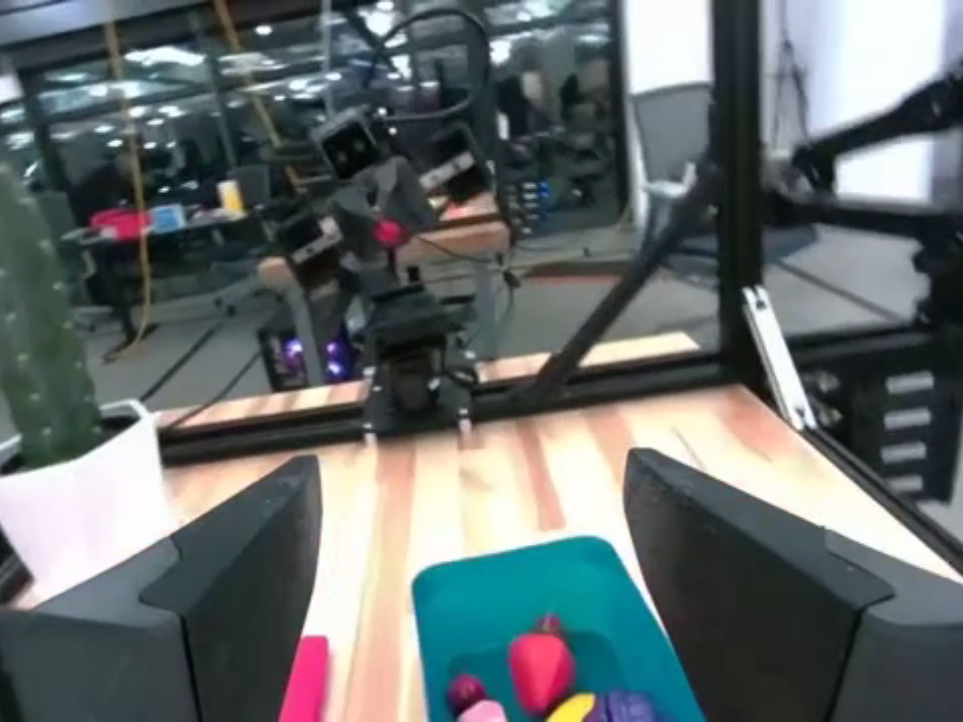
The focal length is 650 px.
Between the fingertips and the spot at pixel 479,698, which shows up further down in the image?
The spot at pixel 479,698.

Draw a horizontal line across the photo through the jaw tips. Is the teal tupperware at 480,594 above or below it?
Below.

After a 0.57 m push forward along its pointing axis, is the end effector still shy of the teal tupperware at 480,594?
No.

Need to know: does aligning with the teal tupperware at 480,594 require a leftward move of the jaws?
No.

